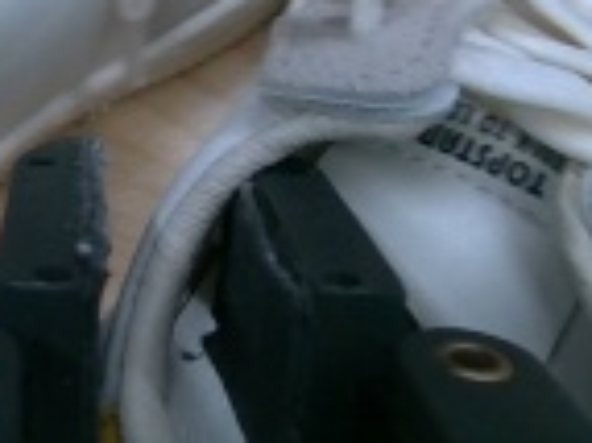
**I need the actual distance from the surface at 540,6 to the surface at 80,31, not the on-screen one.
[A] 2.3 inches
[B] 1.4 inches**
A

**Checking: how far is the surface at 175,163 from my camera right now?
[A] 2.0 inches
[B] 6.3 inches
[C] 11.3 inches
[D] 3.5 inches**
B

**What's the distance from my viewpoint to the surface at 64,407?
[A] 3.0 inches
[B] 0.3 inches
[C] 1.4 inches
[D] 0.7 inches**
A

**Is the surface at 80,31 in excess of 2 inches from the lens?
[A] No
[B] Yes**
B

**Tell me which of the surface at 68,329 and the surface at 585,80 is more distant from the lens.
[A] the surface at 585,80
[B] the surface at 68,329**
A

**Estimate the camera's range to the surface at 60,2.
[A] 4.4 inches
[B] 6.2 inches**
A

